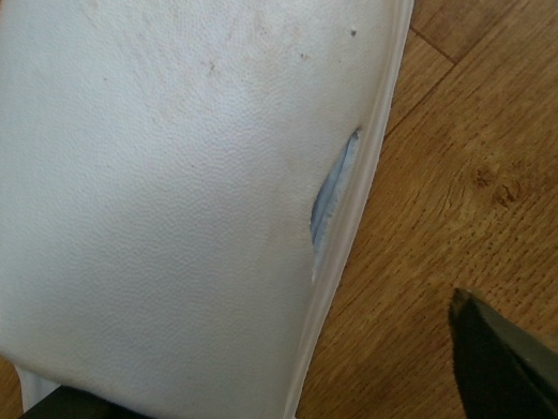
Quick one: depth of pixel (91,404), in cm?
Around 6.2 centimeters.
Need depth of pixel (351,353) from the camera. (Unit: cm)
11.6 centimeters from the camera.
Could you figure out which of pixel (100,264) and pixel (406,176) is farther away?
pixel (406,176)
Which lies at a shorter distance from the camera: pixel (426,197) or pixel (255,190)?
It looks like pixel (255,190) is nearer.
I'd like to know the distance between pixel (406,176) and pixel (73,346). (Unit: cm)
Estimated: 8.2 centimeters.
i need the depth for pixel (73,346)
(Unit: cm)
Maybe 6.6 centimeters.
